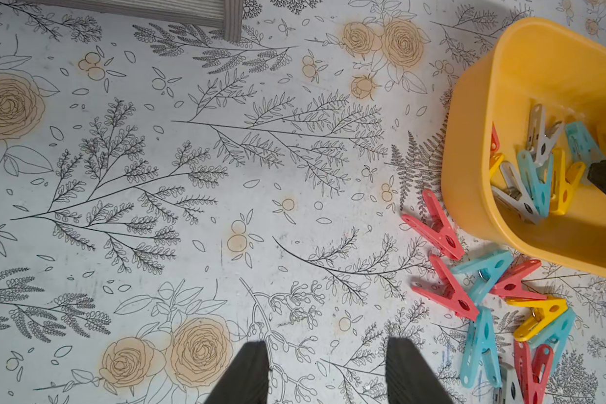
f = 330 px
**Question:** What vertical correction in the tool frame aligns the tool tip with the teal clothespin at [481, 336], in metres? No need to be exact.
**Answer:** down: 0.13 metres

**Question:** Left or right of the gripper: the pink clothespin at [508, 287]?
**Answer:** right

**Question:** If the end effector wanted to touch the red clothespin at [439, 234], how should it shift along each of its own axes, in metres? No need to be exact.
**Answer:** right: 0.09 metres; down: 0.07 metres; forward: 0.14 metres

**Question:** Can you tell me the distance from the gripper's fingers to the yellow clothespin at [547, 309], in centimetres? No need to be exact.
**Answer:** 26 centimetres

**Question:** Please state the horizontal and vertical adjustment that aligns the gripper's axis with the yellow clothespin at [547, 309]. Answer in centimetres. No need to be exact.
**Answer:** right: 19 centimetres; down: 13 centimetres

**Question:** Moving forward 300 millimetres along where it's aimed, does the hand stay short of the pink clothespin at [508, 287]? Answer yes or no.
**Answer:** no

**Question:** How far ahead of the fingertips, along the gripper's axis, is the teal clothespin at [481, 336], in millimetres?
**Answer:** 106 millimetres

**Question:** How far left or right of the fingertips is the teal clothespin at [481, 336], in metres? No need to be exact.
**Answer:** right: 0.12 metres

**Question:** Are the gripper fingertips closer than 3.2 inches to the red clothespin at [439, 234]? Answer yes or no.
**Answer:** no

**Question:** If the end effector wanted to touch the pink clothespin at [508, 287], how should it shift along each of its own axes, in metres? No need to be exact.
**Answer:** right: 0.15 metres; down: 0.12 metres; forward: 0.14 metres

